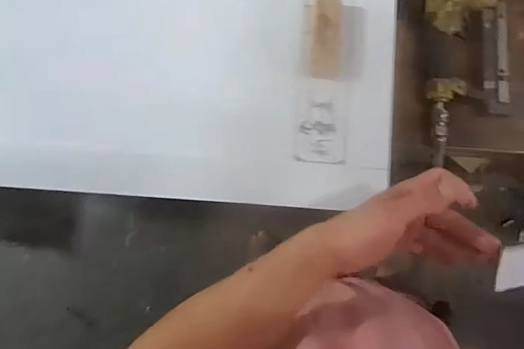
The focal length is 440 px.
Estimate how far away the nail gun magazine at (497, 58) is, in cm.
63.0
